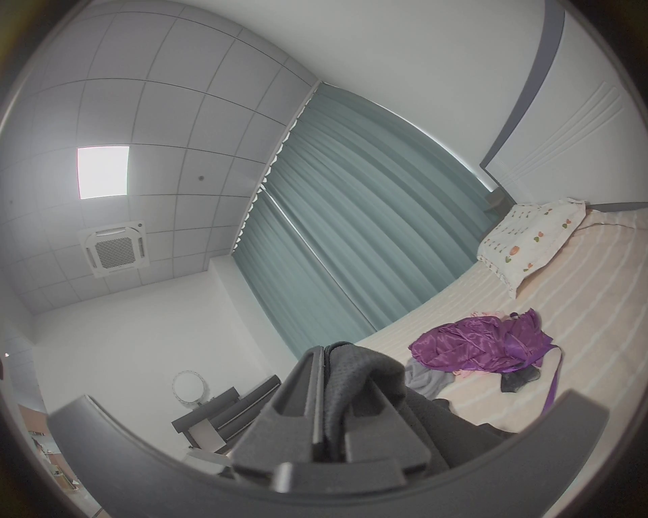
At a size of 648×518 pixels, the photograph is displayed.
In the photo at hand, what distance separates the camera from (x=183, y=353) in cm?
201.1

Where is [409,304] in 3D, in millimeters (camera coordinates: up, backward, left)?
(-430, -1570, -838)

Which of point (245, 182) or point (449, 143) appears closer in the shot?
point (449, 143)

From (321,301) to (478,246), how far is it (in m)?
1.767

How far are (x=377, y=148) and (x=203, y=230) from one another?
8.677ft

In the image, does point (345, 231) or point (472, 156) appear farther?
point (345, 231)

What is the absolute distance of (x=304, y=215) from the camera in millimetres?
2096

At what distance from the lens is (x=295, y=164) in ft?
6.729

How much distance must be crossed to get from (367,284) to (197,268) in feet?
10.191

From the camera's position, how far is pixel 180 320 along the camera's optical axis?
7.514 ft

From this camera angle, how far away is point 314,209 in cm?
201.0

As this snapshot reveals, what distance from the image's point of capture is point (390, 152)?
1413 millimetres

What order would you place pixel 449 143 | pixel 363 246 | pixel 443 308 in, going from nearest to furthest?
pixel 443 308, pixel 449 143, pixel 363 246

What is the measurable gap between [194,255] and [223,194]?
4.154 feet

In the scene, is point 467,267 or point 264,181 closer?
point 467,267

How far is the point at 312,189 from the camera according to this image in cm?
197.8

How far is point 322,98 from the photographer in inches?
64.68

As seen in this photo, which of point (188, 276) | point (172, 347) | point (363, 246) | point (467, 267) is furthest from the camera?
point (188, 276)

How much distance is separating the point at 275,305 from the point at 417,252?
86.90 inches

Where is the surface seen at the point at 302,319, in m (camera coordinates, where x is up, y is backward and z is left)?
(-0.853, -2.429, 0.306)

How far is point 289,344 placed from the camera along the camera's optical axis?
8.954 feet

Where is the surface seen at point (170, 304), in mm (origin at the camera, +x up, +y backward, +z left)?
(-765, -2343, 2599)

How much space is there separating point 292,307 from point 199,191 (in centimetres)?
204.6
